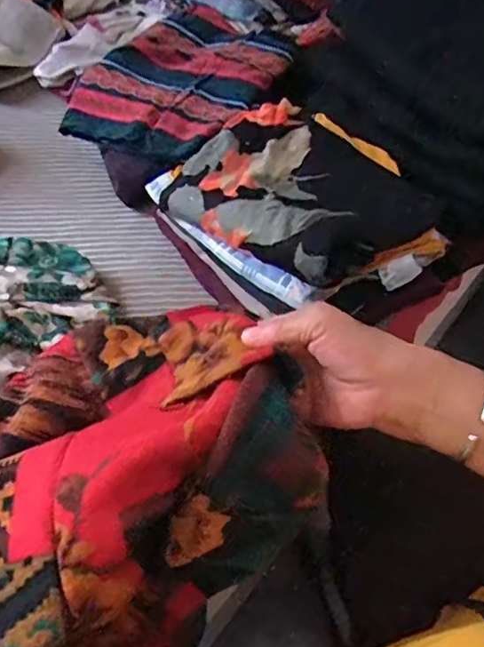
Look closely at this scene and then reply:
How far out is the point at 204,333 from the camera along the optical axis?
17.53 inches

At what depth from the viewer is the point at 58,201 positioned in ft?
2.285

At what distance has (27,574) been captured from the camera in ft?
1.077

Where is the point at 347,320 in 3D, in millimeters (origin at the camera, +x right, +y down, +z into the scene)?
(71, -2, 393)

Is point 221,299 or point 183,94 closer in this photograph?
point 221,299

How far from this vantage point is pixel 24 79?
0.814 meters

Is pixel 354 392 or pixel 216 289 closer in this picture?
pixel 354 392

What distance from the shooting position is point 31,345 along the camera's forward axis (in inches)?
20.01

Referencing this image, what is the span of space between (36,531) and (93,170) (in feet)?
1.623

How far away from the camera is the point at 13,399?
1.466ft

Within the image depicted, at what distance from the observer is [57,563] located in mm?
327

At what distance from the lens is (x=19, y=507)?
34.7 centimetres

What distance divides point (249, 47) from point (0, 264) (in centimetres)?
41.2

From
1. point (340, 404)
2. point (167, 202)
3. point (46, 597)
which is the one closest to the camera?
point (46, 597)

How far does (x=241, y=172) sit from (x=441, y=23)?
16.02 inches

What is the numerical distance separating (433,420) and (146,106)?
1.580ft

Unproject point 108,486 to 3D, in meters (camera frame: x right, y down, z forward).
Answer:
(-0.076, 0.093, 0.330)

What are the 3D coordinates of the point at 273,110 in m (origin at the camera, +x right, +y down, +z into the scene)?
(0.032, -0.217, 0.600)

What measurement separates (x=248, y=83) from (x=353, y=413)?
0.452 m

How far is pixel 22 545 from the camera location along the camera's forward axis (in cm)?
33.5

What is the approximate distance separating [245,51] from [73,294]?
1.281 feet

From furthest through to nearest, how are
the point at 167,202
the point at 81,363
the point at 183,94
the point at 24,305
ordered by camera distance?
the point at 183,94 → the point at 167,202 → the point at 24,305 → the point at 81,363

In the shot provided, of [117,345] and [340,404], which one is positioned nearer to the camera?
[340,404]
